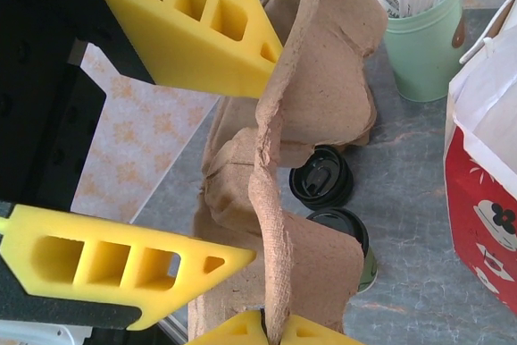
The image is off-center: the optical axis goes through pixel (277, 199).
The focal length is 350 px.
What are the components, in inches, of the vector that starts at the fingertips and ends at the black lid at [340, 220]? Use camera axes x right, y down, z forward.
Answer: (2.7, -0.5, 11.5)
